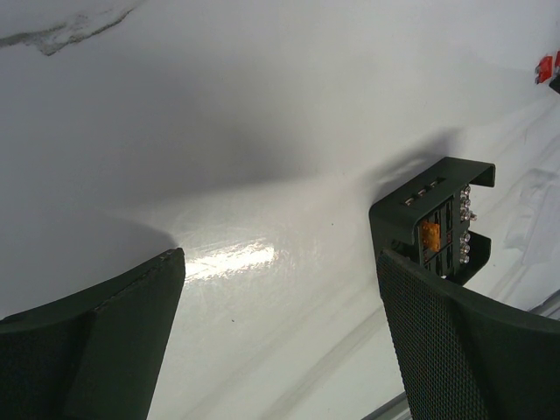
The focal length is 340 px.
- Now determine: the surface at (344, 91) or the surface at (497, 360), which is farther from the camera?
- The surface at (344, 91) is the more distant one.
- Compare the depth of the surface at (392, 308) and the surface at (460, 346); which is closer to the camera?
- The nearer one is the surface at (460, 346).
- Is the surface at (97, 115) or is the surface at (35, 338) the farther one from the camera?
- The surface at (97, 115) is the more distant one.
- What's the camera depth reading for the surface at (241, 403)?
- Roughly 205 mm from the viewpoint.
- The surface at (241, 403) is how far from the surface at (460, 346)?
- 166 mm
